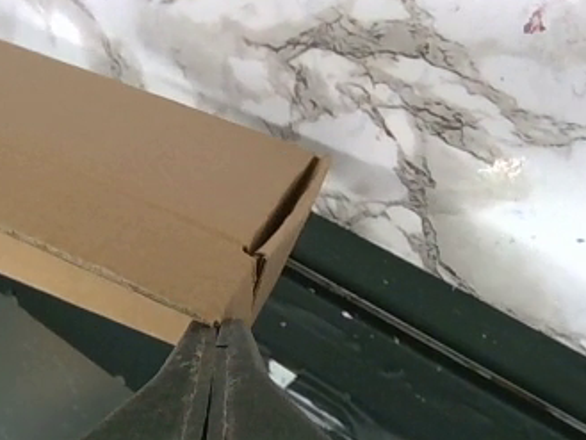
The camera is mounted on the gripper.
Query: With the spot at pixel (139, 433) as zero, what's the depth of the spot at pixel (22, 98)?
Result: Roughly 5.9 inches farther from the camera.
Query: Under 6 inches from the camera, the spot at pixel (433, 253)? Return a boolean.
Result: False
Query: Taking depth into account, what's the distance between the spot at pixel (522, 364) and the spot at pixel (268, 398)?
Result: Close to 8.9 inches.
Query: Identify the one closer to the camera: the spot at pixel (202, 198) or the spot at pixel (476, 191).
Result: Should be the spot at pixel (202, 198).
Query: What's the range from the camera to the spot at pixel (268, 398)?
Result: Somewhere near 3.8 inches.
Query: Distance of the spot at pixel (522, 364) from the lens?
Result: About 11.7 inches.
